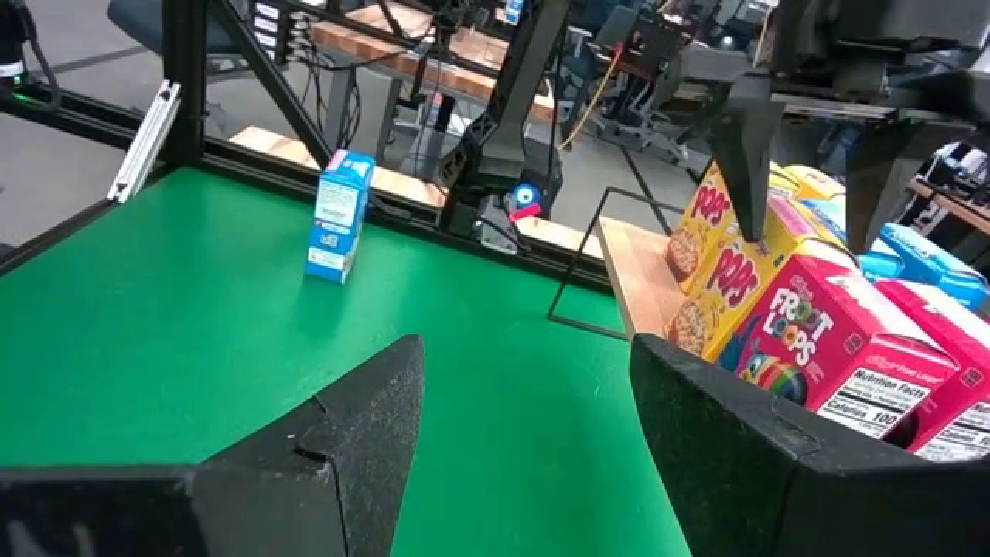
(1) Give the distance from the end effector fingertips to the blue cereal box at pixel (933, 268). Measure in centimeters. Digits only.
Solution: 34.5
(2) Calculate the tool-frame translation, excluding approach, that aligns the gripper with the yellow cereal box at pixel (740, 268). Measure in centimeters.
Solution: 14.6 to the right, 5.1 down
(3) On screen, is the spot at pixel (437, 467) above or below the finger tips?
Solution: below
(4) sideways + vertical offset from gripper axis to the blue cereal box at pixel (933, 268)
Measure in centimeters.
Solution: 27.2 to the right, 5.2 down
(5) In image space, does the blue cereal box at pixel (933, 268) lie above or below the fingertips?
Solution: above
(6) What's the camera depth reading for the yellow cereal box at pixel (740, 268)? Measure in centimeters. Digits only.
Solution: 31.4
